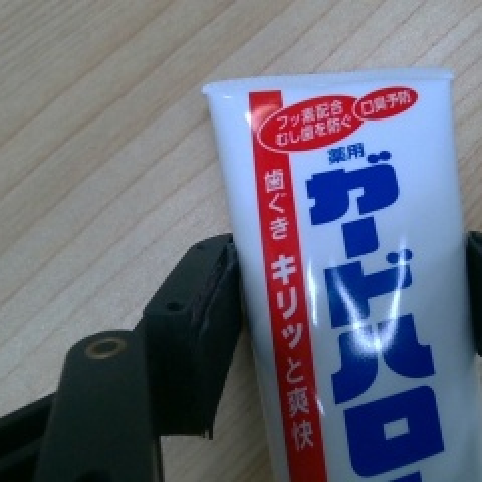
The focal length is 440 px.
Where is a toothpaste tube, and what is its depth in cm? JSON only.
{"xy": [336, 139], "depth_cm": 9.6}
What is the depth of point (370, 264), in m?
0.081
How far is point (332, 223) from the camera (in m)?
0.092
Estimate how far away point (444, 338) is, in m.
0.080
